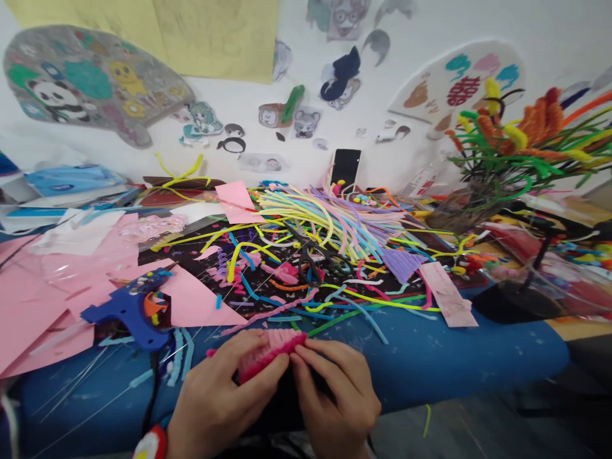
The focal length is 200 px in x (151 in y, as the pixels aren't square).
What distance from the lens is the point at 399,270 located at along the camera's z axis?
1.248 ft

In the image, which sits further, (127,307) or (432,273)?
(432,273)

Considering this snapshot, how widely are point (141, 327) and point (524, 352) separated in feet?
1.698

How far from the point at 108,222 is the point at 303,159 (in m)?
0.505

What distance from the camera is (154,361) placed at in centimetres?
19.0

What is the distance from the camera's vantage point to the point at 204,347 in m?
0.225

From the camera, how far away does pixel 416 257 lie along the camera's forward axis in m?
0.399

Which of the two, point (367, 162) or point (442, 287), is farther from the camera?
point (367, 162)

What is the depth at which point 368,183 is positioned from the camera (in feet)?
2.380

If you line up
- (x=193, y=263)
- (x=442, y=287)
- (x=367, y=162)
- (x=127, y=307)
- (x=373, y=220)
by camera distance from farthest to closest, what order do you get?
(x=367, y=162) > (x=373, y=220) > (x=442, y=287) > (x=193, y=263) > (x=127, y=307)

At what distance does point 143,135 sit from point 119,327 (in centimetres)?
52.1

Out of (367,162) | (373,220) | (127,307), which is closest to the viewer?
(127,307)

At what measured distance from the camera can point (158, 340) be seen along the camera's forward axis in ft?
0.651

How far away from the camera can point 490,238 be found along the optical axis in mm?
615

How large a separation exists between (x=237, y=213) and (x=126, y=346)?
32.0cm

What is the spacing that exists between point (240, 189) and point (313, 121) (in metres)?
0.281

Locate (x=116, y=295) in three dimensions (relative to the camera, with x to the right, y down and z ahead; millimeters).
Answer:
(-238, 110, 220)

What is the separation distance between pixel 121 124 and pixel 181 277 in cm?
47.1

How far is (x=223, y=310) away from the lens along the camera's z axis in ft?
0.841

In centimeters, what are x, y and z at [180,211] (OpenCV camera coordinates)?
(-27.5, -5.4, 40.9)

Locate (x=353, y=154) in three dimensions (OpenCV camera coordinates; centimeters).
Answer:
(13.1, -28.1, 60.4)

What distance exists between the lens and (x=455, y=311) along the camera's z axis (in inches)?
12.71

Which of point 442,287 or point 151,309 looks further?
point 442,287
